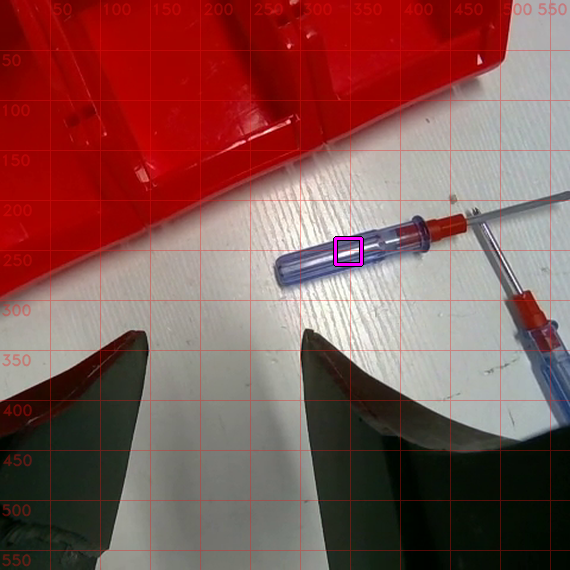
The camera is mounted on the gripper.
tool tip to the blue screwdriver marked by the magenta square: 164 millimeters.
